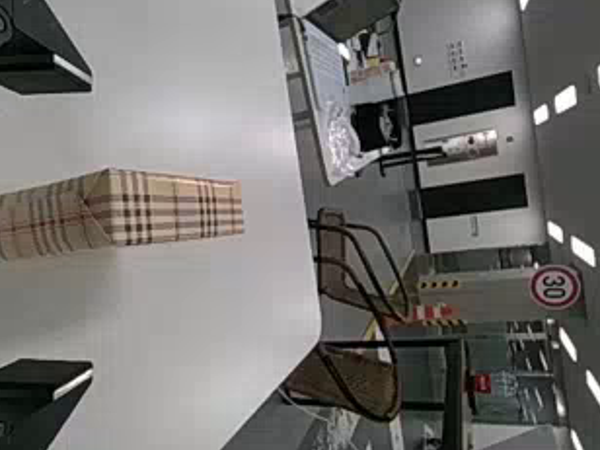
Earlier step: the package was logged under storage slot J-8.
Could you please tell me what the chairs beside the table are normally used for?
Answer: Sitting on
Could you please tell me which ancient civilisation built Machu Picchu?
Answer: The Inca
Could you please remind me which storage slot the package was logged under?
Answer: J-8
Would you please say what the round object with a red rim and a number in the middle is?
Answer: A speed limit sign
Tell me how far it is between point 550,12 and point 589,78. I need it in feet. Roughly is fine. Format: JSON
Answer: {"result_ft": 7}
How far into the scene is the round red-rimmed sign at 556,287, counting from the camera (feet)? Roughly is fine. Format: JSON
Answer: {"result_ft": 14}
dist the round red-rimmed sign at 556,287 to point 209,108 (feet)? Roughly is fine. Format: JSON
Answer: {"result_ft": 16}
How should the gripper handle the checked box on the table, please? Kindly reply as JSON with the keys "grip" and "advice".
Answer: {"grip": "gentle", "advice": "Hold it by opposite sides and avoid squeezing hard, so the box isn't dented or its patterned surface scuffed."}
